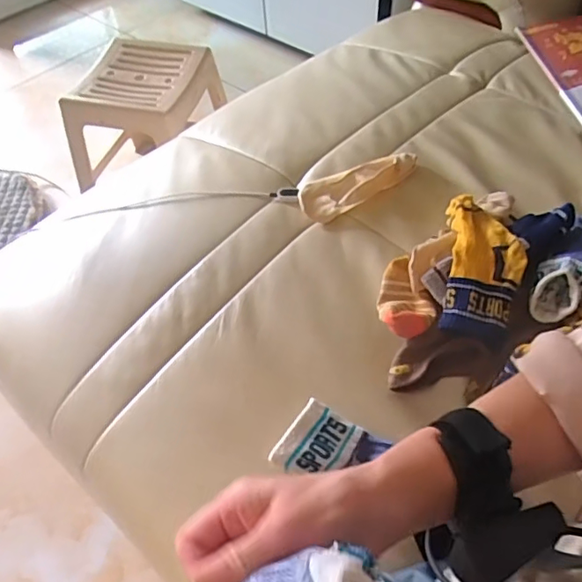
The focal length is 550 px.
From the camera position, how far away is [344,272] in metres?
0.624

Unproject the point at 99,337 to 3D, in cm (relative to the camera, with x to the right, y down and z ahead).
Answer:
(-20.0, 4.8, 60.0)

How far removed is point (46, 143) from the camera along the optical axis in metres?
1.395

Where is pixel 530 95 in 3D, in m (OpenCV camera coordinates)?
(0.358, -0.292, 0.776)

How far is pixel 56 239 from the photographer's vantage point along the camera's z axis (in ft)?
2.247

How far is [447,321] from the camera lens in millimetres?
511

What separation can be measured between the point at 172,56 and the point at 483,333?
88.2 centimetres

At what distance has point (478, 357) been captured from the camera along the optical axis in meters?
0.513

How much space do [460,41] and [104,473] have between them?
0.844m

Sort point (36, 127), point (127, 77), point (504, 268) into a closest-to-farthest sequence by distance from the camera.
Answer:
point (504, 268) < point (127, 77) < point (36, 127)

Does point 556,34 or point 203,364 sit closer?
point 203,364

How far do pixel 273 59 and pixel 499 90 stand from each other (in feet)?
3.129

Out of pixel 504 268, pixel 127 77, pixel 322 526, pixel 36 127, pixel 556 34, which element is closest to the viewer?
pixel 322 526

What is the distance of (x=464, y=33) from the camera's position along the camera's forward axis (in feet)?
3.051

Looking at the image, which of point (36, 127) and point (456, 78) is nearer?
point (456, 78)

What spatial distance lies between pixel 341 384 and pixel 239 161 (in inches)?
13.43

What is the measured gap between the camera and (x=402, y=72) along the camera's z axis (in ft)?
2.715

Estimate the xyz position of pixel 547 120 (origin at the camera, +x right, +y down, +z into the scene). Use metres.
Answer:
(0.367, -0.244, 0.744)

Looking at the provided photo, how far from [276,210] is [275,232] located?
0.029 m

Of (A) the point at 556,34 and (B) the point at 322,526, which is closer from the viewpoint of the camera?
(B) the point at 322,526

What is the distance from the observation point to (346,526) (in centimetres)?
29.8

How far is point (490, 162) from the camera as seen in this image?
69.1cm

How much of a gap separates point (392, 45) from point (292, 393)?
644mm
